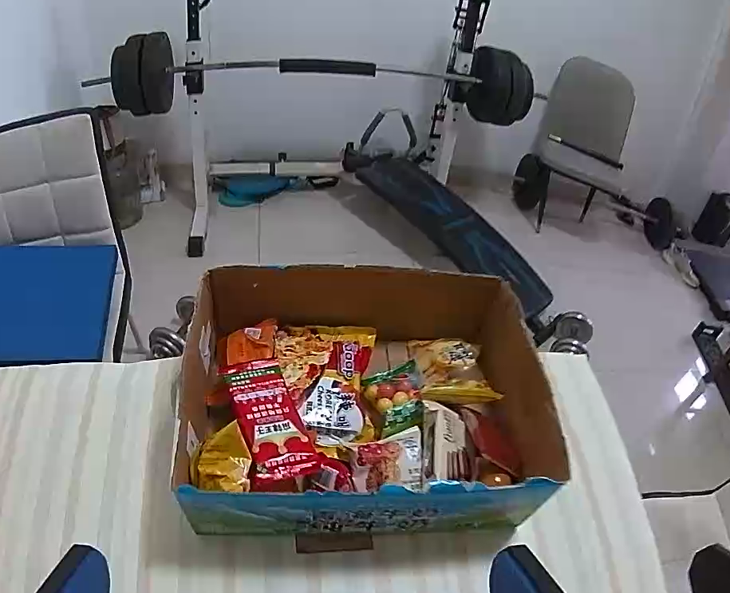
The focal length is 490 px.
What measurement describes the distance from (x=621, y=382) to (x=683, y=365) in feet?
1.47

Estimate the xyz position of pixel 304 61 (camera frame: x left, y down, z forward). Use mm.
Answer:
(182, -849, 1602)

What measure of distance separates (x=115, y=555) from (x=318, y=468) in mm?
213

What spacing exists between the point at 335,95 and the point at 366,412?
1773 mm

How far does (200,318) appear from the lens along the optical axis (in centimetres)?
47.0

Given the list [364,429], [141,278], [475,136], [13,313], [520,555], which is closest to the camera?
[520,555]

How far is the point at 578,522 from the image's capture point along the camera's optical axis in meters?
0.46

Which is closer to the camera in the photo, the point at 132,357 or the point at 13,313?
the point at 13,313

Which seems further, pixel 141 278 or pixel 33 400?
pixel 141 278

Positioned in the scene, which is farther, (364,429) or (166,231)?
(166,231)

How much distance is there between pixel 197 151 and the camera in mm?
1804

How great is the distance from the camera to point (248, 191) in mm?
2051

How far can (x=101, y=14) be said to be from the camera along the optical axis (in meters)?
1.51

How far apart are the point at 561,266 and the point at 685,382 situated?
73.9cm

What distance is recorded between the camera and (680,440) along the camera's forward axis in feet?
4.89

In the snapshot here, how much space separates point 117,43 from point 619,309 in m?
2.32

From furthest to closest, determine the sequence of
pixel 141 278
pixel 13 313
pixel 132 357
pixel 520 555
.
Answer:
1. pixel 141 278
2. pixel 132 357
3. pixel 13 313
4. pixel 520 555

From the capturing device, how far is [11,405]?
460mm

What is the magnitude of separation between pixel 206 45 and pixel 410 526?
1711 mm

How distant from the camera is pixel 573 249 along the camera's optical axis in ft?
7.21

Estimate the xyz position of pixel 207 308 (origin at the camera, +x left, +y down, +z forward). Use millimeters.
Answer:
(163, 9, 496)

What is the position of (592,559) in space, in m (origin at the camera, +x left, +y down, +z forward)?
(-0.256, 0.261, 0.431)

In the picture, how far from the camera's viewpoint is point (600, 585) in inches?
16.11
